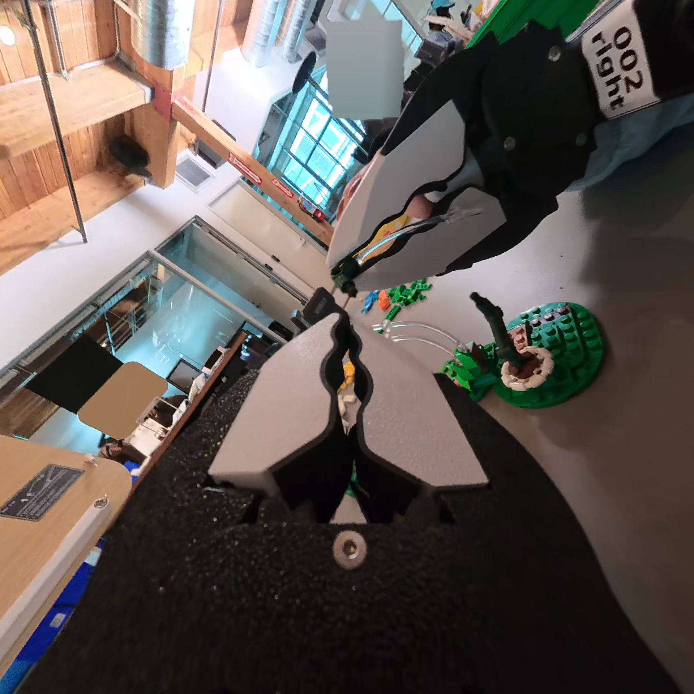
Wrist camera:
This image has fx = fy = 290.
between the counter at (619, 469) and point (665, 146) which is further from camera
point (665, 146)

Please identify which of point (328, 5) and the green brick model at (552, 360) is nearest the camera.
green brick model at (552, 360)

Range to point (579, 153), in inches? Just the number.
5.9

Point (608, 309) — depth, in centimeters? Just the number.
16.5

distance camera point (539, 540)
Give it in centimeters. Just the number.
5.4

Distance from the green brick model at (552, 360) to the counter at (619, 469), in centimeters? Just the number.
5.5

